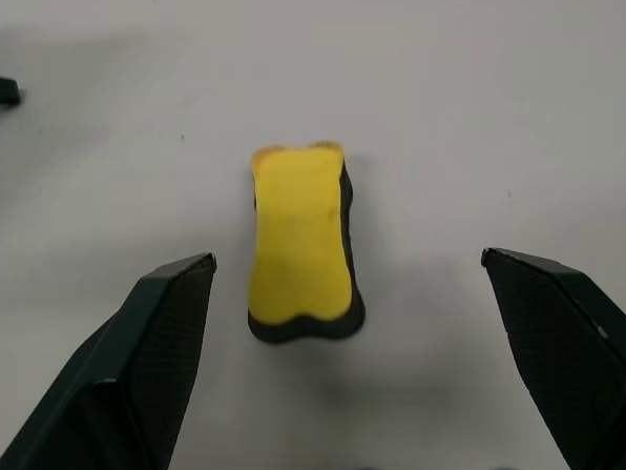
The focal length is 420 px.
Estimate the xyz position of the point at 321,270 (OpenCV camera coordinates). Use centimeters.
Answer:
(0.3, 1.1, 12.8)

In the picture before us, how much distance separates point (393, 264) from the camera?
14.0cm

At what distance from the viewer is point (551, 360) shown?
0.078 metres

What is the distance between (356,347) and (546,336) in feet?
0.197

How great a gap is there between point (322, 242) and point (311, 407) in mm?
49

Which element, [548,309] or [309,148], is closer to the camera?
[548,309]

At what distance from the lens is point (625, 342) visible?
0.064m

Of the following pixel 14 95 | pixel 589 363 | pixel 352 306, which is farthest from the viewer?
pixel 14 95

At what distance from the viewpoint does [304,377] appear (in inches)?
4.81

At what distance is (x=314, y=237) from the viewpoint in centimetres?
13.2

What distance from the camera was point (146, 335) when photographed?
0.065 metres

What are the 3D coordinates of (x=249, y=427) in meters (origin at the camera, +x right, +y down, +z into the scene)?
(-0.017, 0.053, 0.114)

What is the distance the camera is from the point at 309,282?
0.127m

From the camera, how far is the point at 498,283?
99 millimetres

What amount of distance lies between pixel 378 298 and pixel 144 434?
0.278 feet

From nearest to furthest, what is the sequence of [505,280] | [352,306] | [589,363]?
[589,363] → [505,280] → [352,306]

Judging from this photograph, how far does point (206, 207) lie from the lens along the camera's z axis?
6.35 inches

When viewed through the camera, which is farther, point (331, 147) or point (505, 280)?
point (331, 147)

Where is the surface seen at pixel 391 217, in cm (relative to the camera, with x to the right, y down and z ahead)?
(2.8, -0.7, 15.1)

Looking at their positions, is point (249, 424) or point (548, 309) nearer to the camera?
point (548, 309)
